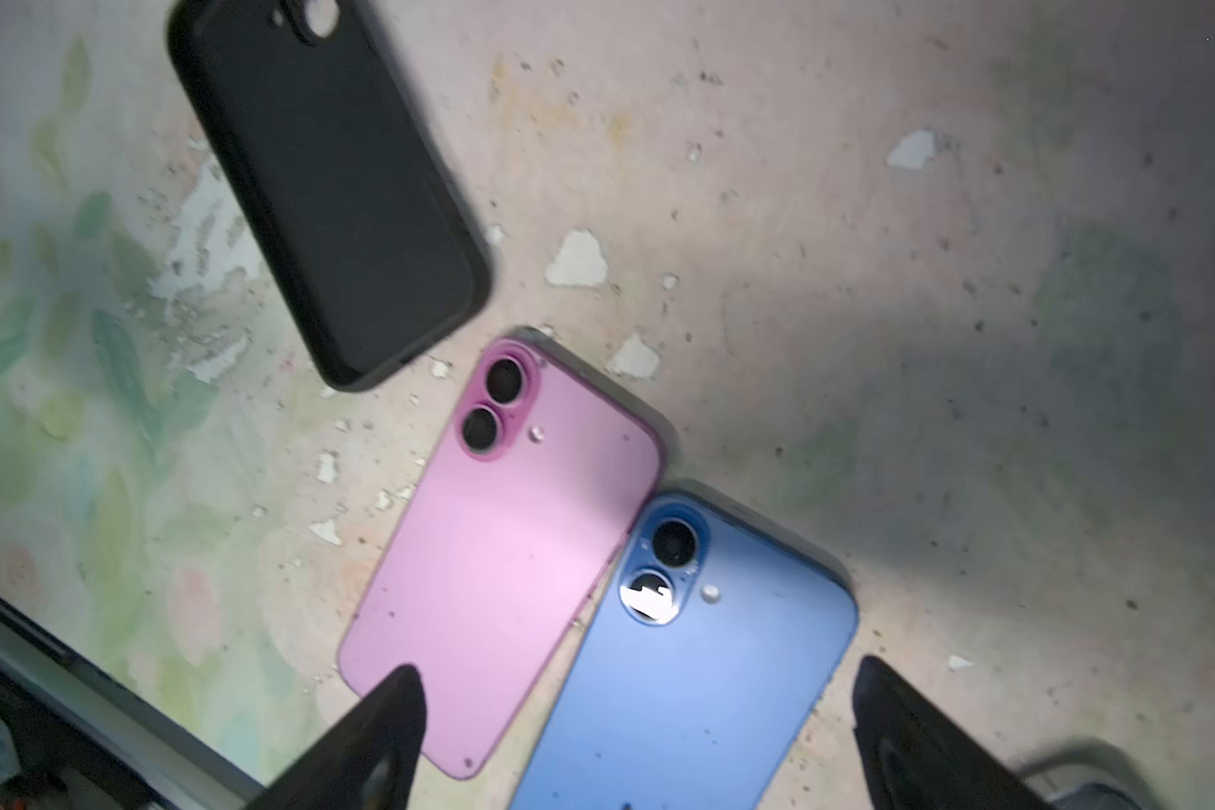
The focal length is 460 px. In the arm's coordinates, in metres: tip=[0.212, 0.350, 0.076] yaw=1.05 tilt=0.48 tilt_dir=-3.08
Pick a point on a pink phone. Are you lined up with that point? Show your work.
Pink phone: at (497, 561)
Spot straight below the gripper: (670, 583)
Gap right in the picture: about -0.064 m
Gap up in the picture: about -0.001 m
Picture right, in the arm's axes = (cos(yaw), sin(yaw)) = (cos(1.05), sin(1.05)) = (0.498, 0.867)
Picture up, in the arm's axes = (-sin(yaw), cos(yaw)) = (-0.867, 0.498)
Move = gap right * picture right + gap up * picture up = -0.064 * (0.498, 0.867) + (-0.001) * (-0.867, 0.498) = (-0.031, -0.056) m
New position = tip + move = (0.212, 0.350) + (-0.031, -0.056) = (0.181, 0.294) m
Length of the move = sqrt((-0.031)^2 + (-0.056)^2) = 0.064 m
Lined up (within 0.02 m)? 0.064 >= 0.02, so no
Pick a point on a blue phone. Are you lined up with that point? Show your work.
Blue phone: at (695, 673)
Spot straight below the gripper: (670, 583)
Gap right in the picture: about 0.007 m
Gap up in the picture: about -0.028 m
Picture right, in the arm's axes = (cos(yaw), sin(yaw)) = (cos(1.05), sin(1.05)) = (0.498, 0.867)
Picture up, in the arm's axes = (-sin(yaw), cos(yaw)) = (-0.867, 0.498)
Move = gap right * picture right + gap up * picture up = 0.007 * (0.498, 0.867) + (-0.028) * (-0.867, 0.498) = (0.028, -0.008) m
New position = tip + move = (0.212, 0.350) + (0.028, -0.008) = (0.240, 0.342) m
Length of the move = sqrt(0.028^2 + (-0.008)^2) = 0.029 m
Lined up (within 0.02 m)? 0.029 >= 0.02, so no
